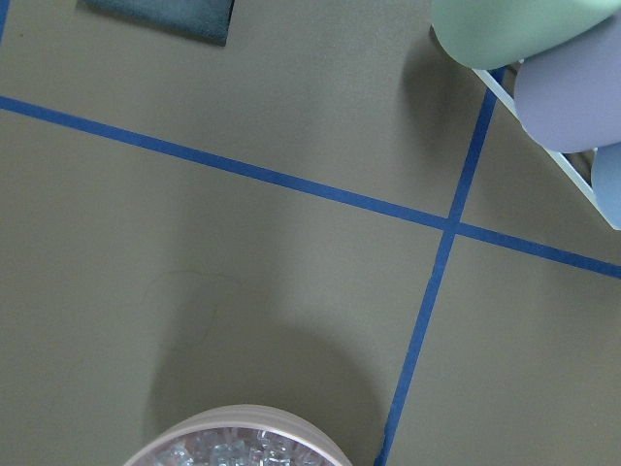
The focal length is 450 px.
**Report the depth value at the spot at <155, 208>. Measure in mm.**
Its depth is about 368 mm.

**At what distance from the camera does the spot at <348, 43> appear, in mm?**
355 mm from the camera.

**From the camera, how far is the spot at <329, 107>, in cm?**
I'd say 35.9 cm.

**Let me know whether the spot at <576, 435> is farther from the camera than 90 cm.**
no

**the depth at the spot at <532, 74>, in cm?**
The depth is 27.6 cm.

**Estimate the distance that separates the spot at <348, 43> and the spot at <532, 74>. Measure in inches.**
It's about 5.6 in.

